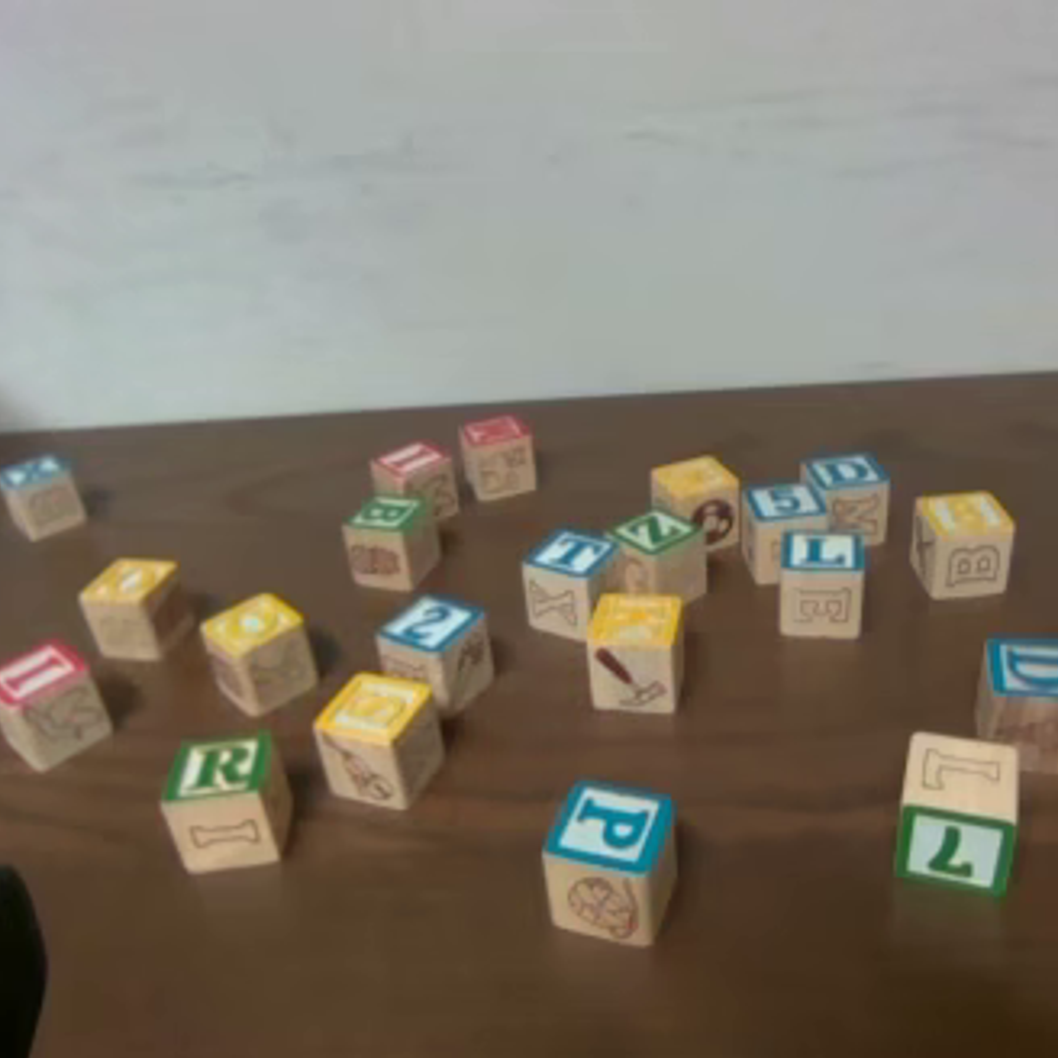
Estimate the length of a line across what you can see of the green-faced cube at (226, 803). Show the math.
Real size ≈ 4.0 cm
Edge pixels: (218, 739), (235, 867)
Size in the image = √((235 − 218)² + (867 − 739)²) = 129 px
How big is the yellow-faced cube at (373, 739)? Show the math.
Real size ≈ 4.3 cm
Edge pixels: (318, 728), (444, 753)
Size in the image = √((444 − 318)² + (753 − 728)²) = 128 px
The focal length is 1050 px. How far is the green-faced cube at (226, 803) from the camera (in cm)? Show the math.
Depth = focal length × real size ÷ size in the image = 1050 × 4.0 ÷ 129 = 32.6 cm
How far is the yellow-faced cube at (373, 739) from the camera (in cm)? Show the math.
Depth = focal length × real size ÷ size in the image = 1050 × 4.3 ÷ 128 = 35.3 cm
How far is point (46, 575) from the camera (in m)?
0.500
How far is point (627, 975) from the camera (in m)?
0.283
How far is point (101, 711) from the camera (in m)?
0.385
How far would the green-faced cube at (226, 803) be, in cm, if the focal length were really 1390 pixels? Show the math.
Depth = focal length × real size ÷ size in the image = 1390 × 4.0 ÷ 129 = 43.1 cm
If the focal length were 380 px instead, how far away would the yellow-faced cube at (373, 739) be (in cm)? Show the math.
Depth = focal length × real size ÷ size in the image = 380 × 4.3 ÷ 128 = 12.8 cm
